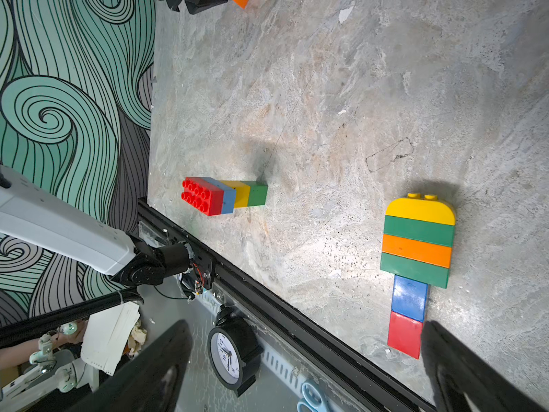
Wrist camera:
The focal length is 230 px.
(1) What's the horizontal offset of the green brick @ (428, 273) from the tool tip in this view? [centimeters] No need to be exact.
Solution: right by 12
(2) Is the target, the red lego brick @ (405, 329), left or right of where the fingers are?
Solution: right
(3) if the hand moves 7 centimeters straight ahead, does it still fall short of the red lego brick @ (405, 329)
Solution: Yes.
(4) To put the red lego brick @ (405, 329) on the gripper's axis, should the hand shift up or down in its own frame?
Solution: down
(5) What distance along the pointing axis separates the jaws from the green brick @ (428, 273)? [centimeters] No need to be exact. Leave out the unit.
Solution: 11
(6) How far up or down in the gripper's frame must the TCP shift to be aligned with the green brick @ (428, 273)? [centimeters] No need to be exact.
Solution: down by 7
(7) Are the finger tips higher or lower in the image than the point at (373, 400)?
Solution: Higher.
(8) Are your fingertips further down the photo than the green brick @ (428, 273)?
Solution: Yes.
